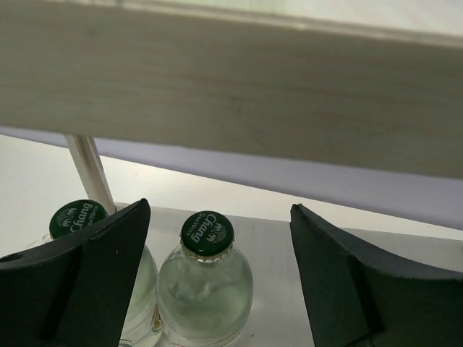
Operator: Determine whether the green cap seen at (77, 215) is positioned to the right of the gripper in the frame. Yes or no?
Robot: No.
Operator: Figure out the distance from the fingertips to the bottle seen at (205, 282).
Robot: Approximately 4.8 cm.
